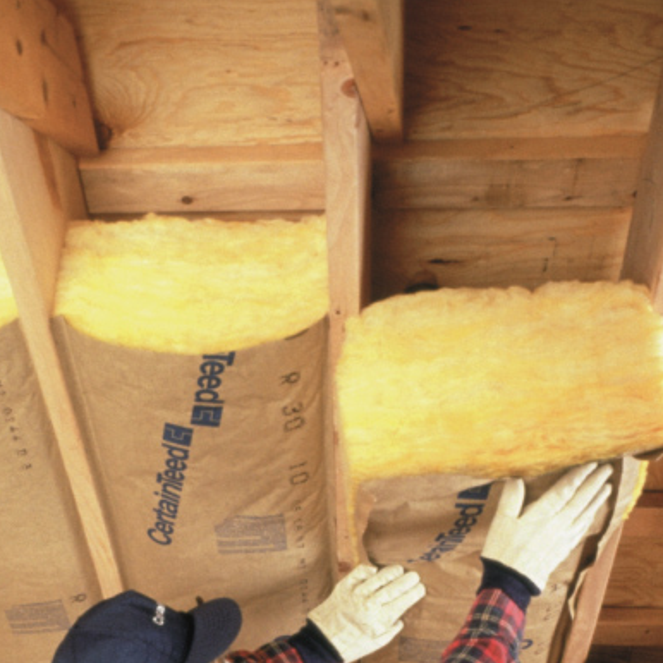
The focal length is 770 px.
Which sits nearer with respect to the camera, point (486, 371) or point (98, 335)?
point (486, 371)

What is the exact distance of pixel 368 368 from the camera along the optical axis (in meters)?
1.18

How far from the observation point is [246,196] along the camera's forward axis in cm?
143

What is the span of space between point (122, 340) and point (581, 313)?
795 mm

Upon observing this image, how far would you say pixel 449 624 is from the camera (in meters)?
1.84

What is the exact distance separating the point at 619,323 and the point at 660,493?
83 cm

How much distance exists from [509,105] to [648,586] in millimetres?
1359

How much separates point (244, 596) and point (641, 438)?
1.09m

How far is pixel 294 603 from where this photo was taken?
1845 mm

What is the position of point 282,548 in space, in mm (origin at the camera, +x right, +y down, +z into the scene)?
(-112, 500, 1726)

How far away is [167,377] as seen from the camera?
1.45 meters

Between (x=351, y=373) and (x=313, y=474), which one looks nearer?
(x=351, y=373)

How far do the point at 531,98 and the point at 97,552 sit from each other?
133 centimetres

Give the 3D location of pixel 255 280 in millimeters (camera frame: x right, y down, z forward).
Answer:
(-139, -88, 1420)

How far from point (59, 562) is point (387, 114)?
4.36 ft

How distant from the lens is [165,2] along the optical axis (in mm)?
1333

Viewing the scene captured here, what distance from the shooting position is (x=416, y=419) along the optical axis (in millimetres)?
1143

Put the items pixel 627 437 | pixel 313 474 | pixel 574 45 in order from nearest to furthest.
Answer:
pixel 627 437, pixel 574 45, pixel 313 474

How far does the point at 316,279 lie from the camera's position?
140 centimetres

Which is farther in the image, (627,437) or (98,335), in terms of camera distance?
(98,335)

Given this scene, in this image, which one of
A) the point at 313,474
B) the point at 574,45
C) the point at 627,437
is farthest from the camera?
the point at 313,474

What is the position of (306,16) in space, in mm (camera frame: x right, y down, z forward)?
(-41, -505, 1321)

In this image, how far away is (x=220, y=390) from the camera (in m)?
1.47
